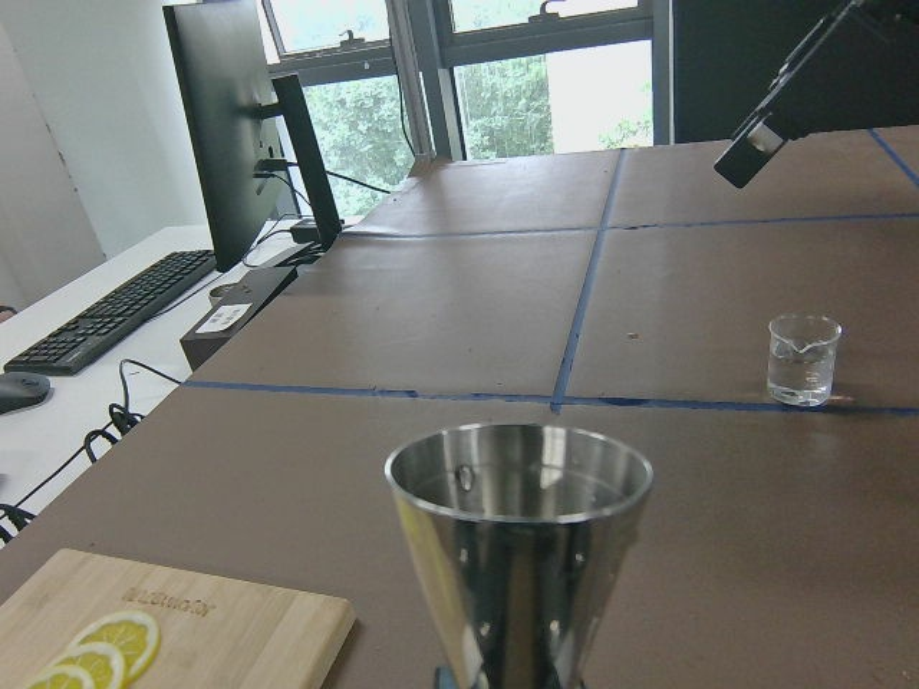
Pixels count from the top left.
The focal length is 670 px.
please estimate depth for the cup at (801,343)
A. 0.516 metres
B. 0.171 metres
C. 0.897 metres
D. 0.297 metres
A
